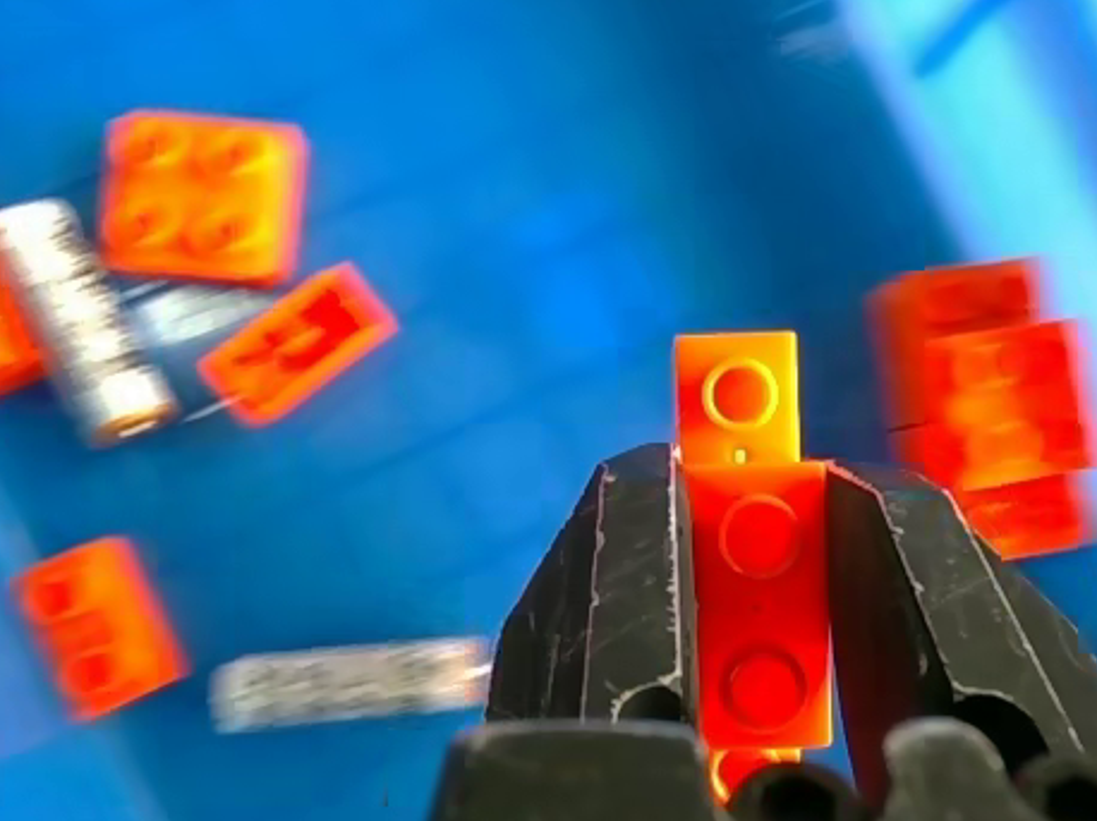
(1) Length of the battery near x=116, y=396? Measure in millimeters.
Solution: around 48 millimetres
(2) Range to the battery near x=116, y=396? Measure in millimeters.
Solution: The depth is 172 millimetres.
